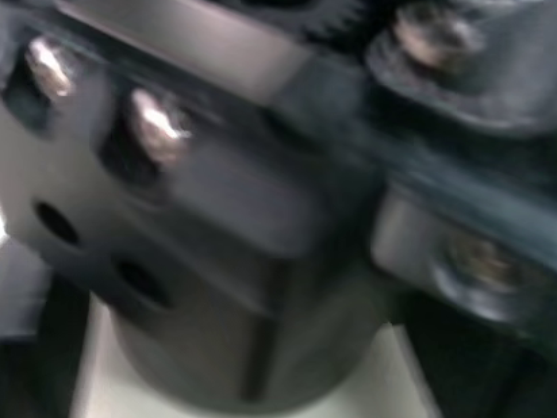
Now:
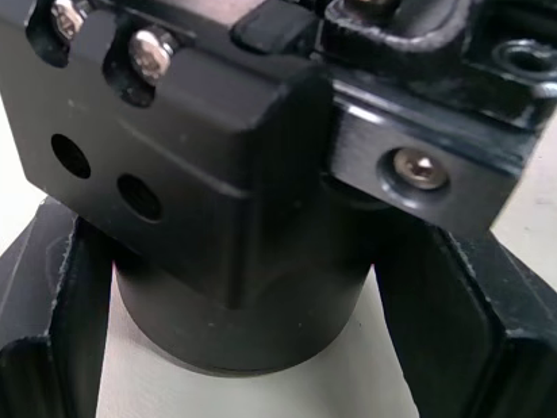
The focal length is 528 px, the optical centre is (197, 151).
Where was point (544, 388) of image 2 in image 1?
on the gripper
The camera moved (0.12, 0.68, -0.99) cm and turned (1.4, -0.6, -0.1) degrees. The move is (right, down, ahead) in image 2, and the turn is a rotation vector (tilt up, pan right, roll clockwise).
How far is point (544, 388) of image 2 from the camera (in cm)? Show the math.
In image 1: it moves with the camera, so can't triangulate
Estimated depth ≈ 5.7 cm
